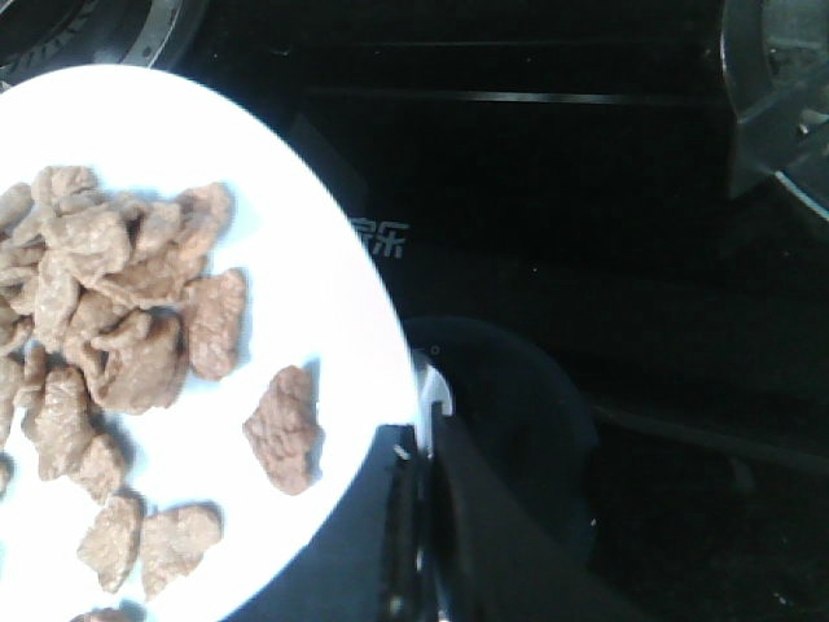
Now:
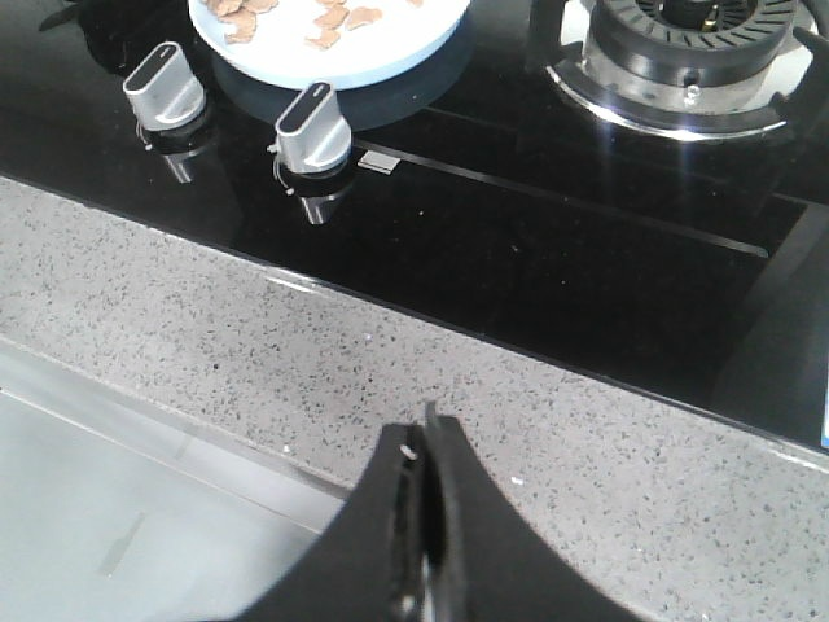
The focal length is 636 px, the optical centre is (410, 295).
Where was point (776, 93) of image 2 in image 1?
out of view
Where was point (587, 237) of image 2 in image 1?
out of view
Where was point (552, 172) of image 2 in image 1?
[822, 407]
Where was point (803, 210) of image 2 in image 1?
out of view
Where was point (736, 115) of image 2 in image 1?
out of view
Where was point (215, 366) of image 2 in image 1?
out of view
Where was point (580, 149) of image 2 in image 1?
out of view
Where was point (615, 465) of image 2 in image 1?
out of view
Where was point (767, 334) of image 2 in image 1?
out of view
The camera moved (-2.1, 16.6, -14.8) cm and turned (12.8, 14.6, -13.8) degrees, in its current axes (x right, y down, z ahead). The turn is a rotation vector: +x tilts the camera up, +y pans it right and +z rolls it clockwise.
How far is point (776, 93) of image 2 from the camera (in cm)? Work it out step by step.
Same point in image 1: out of view, so can't triangulate
Estimated depth ~ 34.8 cm
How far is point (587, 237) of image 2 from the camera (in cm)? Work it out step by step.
Same point in image 1: out of view, so can't triangulate
Estimated depth ~ 32.4 cm
